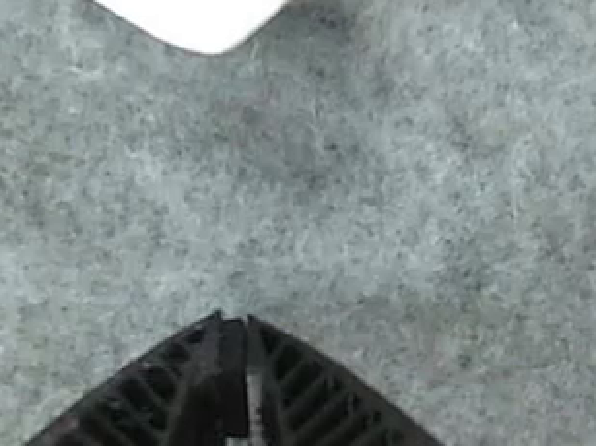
depth reading for the spot at pixel (4,148)	13.3 centimetres
the spot at pixel (424,142) vs the spot at pixel (152,435) farther	The spot at pixel (424,142)
range to the spot at pixel (303,123)	13.9 centimetres
straight-line distance the spot at pixel (424,142) to the spot at pixel (33,402)	7.3 centimetres
the spot at pixel (33,59) camera range	13.3 centimetres
lens-to-spot at pixel (573,138) distance	14.5 centimetres
the spot at pixel (33,402) depth value	13.2 centimetres
3D dist the spot at pixel (4,148) to the spot at pixel (152,435)	5.4 centimetres
